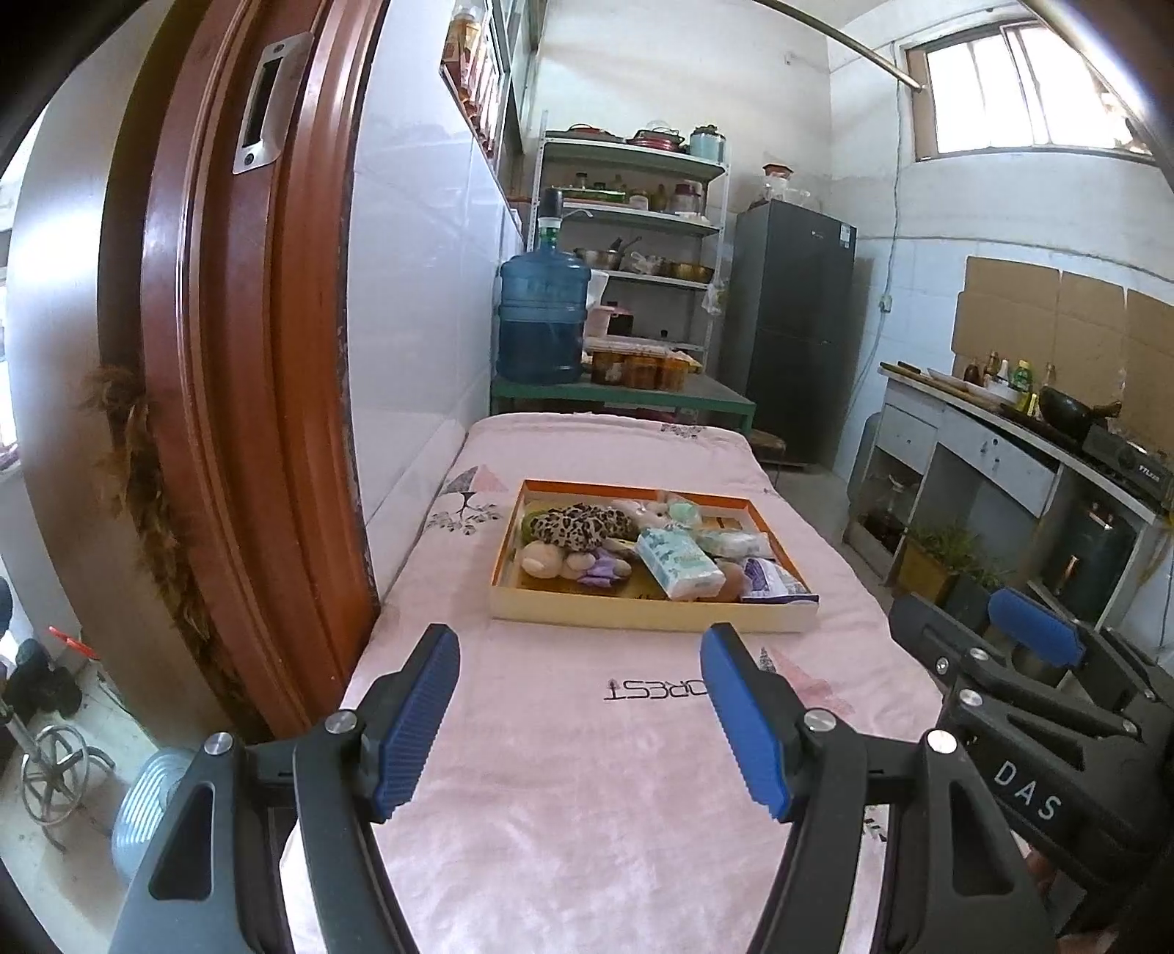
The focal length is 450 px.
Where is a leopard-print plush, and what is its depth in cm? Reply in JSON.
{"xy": [579, 523], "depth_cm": 41.9}
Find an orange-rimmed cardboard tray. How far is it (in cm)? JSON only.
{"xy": [646, 618], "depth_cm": 37.7}
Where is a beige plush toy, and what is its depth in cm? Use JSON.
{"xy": [547, 561], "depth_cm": 40.3}
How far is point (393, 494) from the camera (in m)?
0.447
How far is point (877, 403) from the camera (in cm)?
204.4
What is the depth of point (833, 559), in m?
0.523
